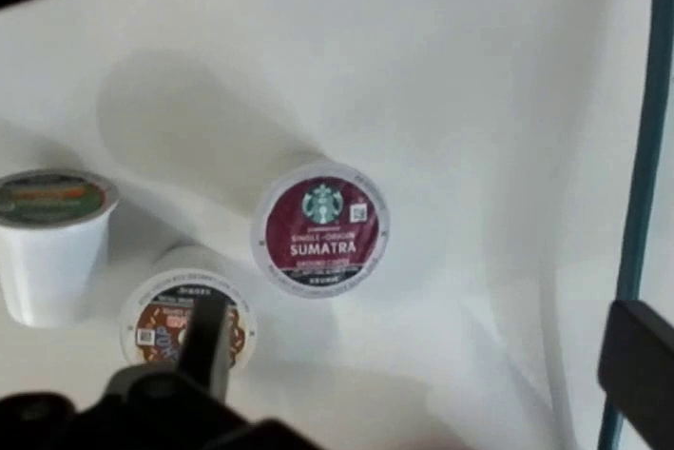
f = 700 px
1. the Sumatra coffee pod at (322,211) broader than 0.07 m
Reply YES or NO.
NO
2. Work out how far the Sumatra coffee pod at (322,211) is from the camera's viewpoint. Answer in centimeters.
25.3 cm
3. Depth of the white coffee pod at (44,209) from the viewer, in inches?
9.8 in
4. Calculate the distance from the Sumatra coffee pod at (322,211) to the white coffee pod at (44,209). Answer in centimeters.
9.9 cm
